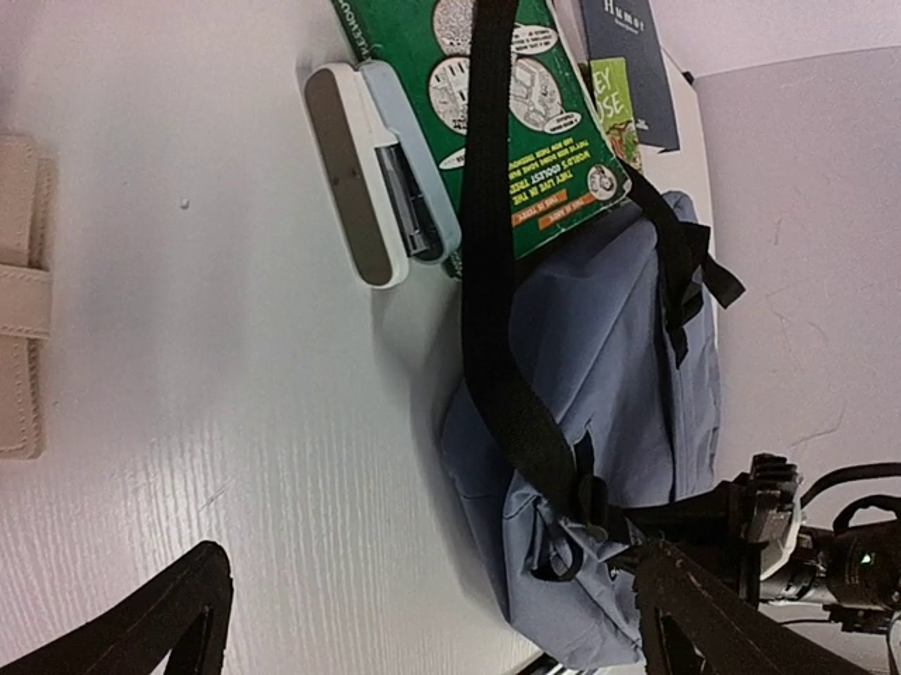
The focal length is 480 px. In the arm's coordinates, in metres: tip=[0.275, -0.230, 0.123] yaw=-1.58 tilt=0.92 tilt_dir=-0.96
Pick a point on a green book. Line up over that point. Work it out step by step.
Green book: at (568, 176)
Spot straight below the gripper: (225, 463)
Error right in the image ≈ 0.177 m
Error up in the image ≈ 0.148 m
Image right, in the arm's axes = (cos(yaw), sin(yaw)) = (cos(-1.58), sin(-1.58)) = (-0.009, -1.000)
Image up, in the arm's axes = (-sin(yaw), cos(yaw)) = (1.000, -0.009)
Move = error right * image right + error up * image up = 0.177 * (-0.009, -1.000) + 0.148 * (1.000, -0.009) = (0.146, -0.178) m
Target = tip + move = (0.275, -0.230) + (0.146, -0.178) = (0.421, -0.408) m
Distance to move = sqrt(0.146^2 + (-0.178)^2) = 0.230 m
Already lined up (within 0.02 m)? 0.230 >= 0.02, so no
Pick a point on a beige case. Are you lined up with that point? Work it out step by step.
Beige case: at (33, 193)
Spot straight below the gripper: (225, 463)
Error right in the image ≈ -0.079 m
Error up in the image ≈ 0.096 m
Image right, in the arm's axes = (cos(yaw), sin(yaw)) = (cos(-1.58), sin(-1.58)) = (-0.009, -1.000)
Image up, in the arm's axes = (-sin(yaw), cos(yaw)) = (1.000, -0.009)
Move = error right * image right + error up * image up = -0.079 * (-0.009, -1.000) + 0.096 * (1.000, -0.009) = (0.097, 0.078) m
Target = tip + move = (0.275, -0.230) + (0.097, 0.078) = (0.372, -0.152) m
Distance to move = sqrt(0.097^2 + 0.078^2) = 0.124 m
Lined up (within 0.02 m)? 0.124 >= 0.02, so no
